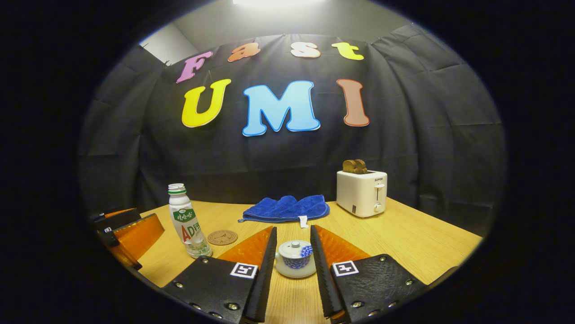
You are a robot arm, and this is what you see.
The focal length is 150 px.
How much distance separates the camera from the spot at pixel (269, 145)? -> 65.0 cm
Estimate depth: the spot at pixel (191, 126). -> 60.8 cm
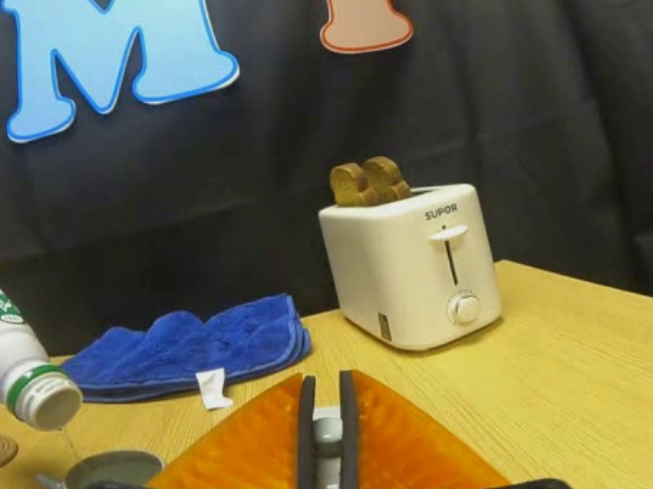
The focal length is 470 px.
How much distance separates the camera from the spot at pixel (149, 244)? -> 60.8 cm
Estimate depth: the spot at pixel (513, 26). -> 63.3 cm
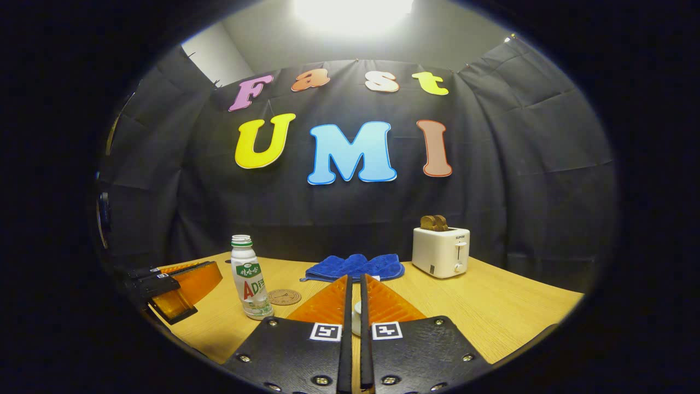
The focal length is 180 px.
How much distance separates the camera from the spot at pixel (266, 274)? -> 47.8 cm
Estimate depth: the spot at pixel (204, 245). -> 58.9 cm
